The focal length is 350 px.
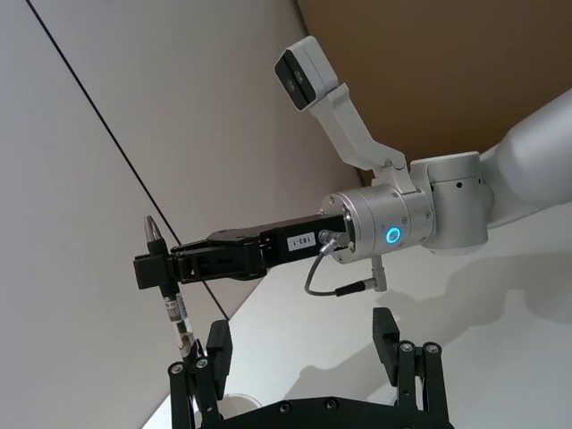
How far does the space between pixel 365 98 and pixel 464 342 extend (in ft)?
1.95

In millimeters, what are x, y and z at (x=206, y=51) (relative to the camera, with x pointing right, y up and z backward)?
(-137, 267, -592)

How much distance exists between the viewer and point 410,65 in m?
0.71

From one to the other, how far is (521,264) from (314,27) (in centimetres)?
63.8

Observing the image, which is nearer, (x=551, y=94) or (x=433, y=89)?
(x=551, y=94)

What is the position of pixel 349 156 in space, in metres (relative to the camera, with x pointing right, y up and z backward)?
(0.049, 0.042, -0.281)

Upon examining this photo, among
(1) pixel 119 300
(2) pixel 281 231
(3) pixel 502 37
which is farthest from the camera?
(3) pixel 502 37

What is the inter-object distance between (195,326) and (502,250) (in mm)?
437

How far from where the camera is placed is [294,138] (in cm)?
76.6

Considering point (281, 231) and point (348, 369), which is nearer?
point (281, 231)

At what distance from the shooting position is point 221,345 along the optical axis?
0.554 feet

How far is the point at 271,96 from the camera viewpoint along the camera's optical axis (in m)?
0.71

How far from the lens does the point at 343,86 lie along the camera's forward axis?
260 millimetres

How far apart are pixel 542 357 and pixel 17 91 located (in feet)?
1.91

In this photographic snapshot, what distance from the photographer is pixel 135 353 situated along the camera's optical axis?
1.456 ft

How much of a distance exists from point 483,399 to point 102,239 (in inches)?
17.07

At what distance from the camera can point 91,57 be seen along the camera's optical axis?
1.448ft

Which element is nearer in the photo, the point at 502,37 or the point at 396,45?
the point at 502,37

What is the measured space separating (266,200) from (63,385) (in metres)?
0.42

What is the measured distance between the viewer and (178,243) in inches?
20.22

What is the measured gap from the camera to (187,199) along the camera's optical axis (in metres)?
0.53

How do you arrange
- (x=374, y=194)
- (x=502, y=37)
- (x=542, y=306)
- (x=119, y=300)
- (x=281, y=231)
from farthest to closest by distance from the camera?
1. (x=502, y=37)
2. (x=119, y=300)
3. (x=542, y=306)
4. (x=374, y=194)
5. (x=281, y=231)

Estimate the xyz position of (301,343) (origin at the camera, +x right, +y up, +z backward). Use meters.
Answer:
(0.018, -0.173, -0.453)
